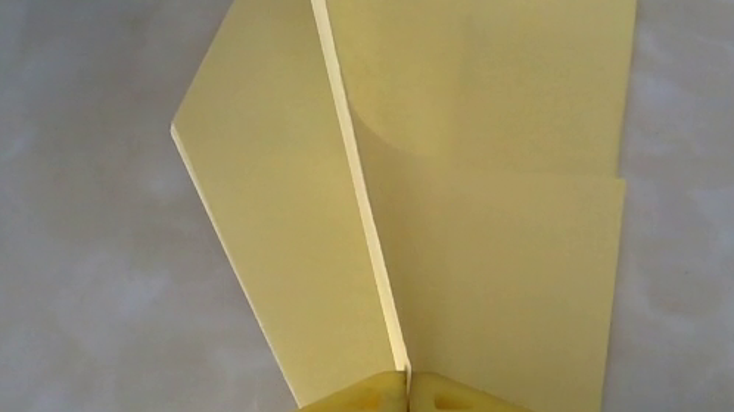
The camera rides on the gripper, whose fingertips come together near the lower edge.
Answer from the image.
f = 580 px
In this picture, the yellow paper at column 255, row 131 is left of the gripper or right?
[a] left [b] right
[a]
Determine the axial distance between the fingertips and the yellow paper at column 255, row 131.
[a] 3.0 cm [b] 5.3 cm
[b]
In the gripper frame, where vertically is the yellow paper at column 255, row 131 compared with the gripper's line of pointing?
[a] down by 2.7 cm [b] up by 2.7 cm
[b]
